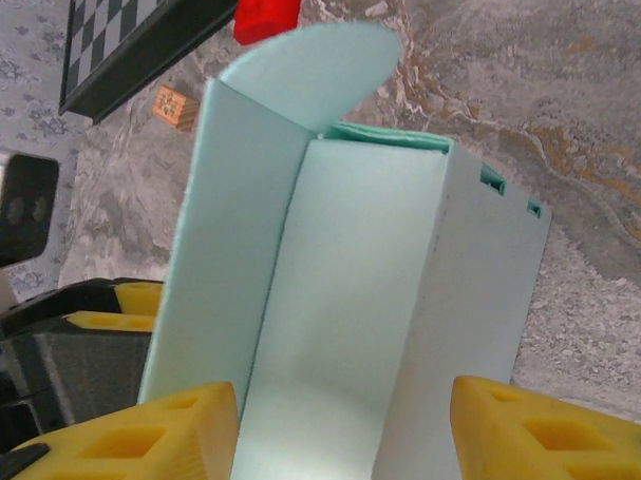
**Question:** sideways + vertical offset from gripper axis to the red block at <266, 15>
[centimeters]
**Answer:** 5.2 cm to the left, 9.4 cm up

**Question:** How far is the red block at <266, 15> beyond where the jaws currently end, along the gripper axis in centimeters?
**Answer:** 26.2 cm

